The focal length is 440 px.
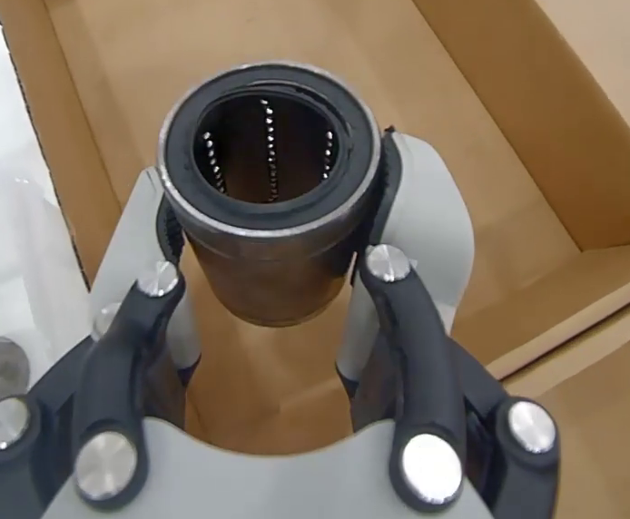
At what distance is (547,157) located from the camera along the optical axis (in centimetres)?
21.0

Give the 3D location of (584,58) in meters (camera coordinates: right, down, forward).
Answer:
(0.108, -0.079, 0.165)

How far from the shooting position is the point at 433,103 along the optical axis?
0.751 feet

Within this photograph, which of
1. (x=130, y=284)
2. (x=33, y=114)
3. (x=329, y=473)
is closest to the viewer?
(x=329, y=473)

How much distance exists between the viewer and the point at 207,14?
229mm

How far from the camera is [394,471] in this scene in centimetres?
6.4

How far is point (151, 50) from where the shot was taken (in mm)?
226

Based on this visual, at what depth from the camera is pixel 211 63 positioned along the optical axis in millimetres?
227

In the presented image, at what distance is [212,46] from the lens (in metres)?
0.228

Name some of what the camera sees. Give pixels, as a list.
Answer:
- black bearing [271,196]

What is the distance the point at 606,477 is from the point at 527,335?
107 millimetres

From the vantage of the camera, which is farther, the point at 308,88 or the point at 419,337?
the point at 308,88

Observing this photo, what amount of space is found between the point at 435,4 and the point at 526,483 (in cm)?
22.9

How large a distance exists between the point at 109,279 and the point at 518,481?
83 millimetres

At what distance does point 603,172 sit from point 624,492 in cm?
14.5

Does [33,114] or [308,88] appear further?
[33,114]

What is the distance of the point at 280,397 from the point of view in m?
0.214

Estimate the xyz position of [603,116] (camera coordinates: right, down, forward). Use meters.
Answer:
(0.116, -0.056, 0.170)
